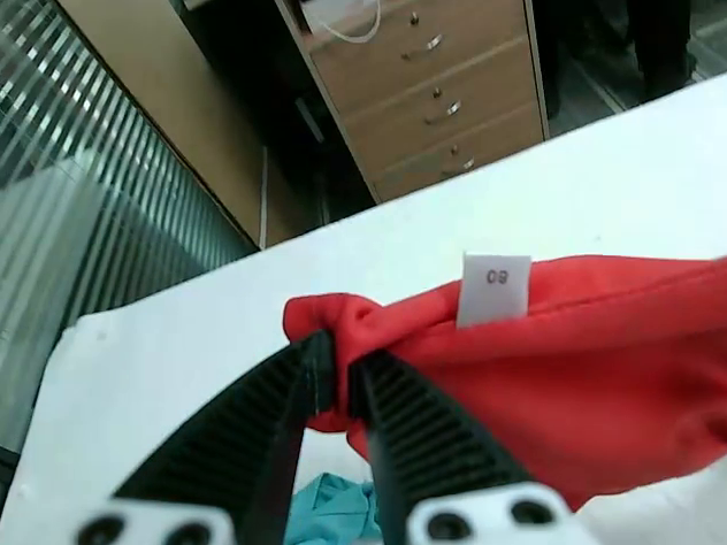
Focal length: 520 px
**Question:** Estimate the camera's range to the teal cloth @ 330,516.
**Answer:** It's 0.373 metres away.

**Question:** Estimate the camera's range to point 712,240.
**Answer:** It's 0.447 metres away.

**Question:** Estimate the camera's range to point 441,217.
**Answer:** It's 0.558 metres away.

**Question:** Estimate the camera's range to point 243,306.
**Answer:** It's 0.576 metres away.

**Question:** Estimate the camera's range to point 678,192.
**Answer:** It's 0.487 metres away.

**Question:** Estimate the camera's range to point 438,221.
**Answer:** It's 0.556 metres away.

